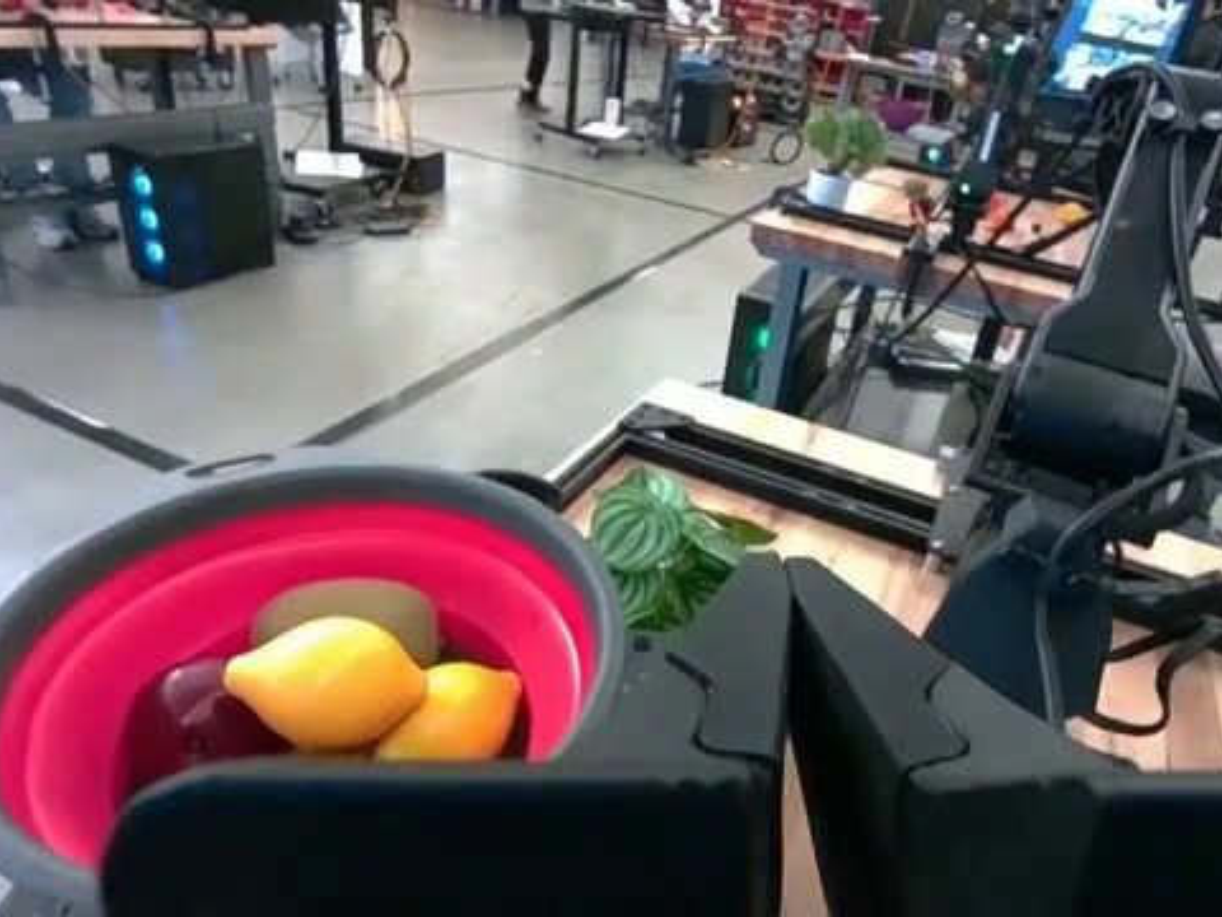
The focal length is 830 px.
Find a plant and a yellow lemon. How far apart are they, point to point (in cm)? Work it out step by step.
Plant: pixel (843, 131), depth ≈ 183.9 cm
Yellow lemon: pixel (329, 683), depth ≈ 26.7 cm
Difference in the image plane ≈ 92.1 cm
Depth difference = 183.9 − 26.7 = 157.2 cm
Distance = √(difference in the image plane² + depth difference²) = √(92.1² + 157.2²) = 182.2 cm
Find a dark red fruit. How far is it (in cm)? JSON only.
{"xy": [192, 727], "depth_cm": 27.1}
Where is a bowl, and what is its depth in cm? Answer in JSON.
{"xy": [136, 602], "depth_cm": 29.7}
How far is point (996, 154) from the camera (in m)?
1.75
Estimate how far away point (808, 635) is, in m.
0.09
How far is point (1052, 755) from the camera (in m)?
0.06
